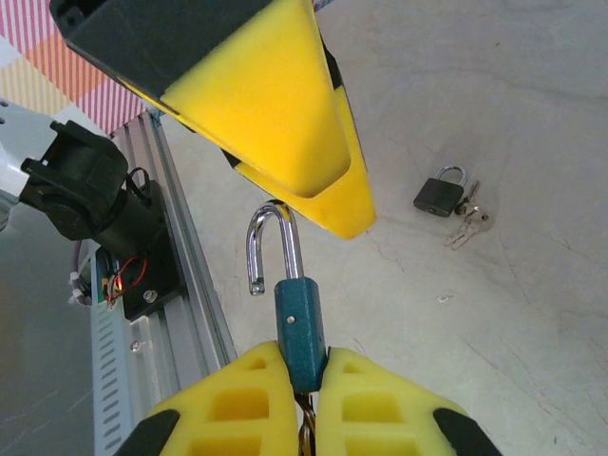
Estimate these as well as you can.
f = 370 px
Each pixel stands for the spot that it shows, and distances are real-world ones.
From the point at (80, 61), how far is the point at (310, 193)? Round it.
Answer: roughly 64 cm
The point at (335, 289): more than 10 cm from the lens or not? True or false?
Answer: true
How much further from the lens than the point at (365, 100) is the point at (80, 61)? Round it.
Answer: roughly 13 cm
